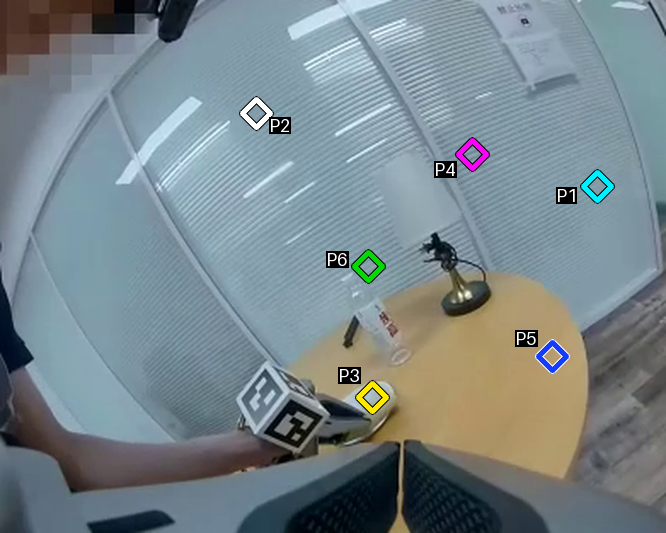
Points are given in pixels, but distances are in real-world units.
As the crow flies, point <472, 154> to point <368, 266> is 25 in.
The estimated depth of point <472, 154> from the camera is 37 in.
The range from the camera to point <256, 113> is 42 in.
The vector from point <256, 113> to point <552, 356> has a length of 51 in.
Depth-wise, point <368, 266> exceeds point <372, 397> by 24 in.
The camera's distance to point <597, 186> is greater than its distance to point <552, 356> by 22 in.
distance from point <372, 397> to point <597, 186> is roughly 55 in
